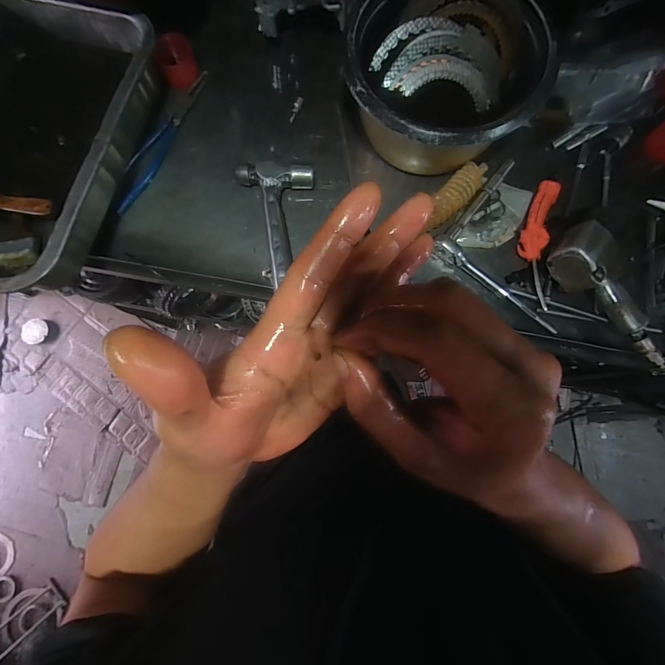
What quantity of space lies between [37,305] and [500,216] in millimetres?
1762

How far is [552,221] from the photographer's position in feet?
1.975

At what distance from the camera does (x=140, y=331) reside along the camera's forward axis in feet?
0.352

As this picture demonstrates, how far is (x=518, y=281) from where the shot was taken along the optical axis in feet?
1.893

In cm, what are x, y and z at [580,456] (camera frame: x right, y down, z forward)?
(93.1, 46.5, 130.3)

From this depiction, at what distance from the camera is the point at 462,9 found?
1.726 feet

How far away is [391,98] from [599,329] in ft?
1.668

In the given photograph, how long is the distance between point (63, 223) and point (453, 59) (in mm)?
632

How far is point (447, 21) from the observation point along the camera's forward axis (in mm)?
540

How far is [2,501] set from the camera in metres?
1.364

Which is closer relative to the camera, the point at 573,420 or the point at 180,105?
the point at 180,105

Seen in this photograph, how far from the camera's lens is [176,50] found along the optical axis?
0.609 meters

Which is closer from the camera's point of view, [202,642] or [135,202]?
[202,642]

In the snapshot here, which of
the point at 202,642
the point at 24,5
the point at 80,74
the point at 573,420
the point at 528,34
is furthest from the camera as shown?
the point at 573,420

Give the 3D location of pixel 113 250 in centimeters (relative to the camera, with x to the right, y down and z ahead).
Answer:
(-36.7, -13.8, 58.2)

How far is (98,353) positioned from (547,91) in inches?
65.06

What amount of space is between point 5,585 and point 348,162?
1949 mm

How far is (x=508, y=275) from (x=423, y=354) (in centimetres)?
53.0

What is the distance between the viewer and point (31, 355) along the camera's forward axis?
1.406 m

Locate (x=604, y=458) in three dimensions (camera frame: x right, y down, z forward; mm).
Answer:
(1019, 473, 1298)

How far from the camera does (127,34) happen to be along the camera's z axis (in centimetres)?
59.3

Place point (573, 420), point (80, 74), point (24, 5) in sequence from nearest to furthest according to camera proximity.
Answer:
point (24, 5) < point (80, 74) < point (573, 420)
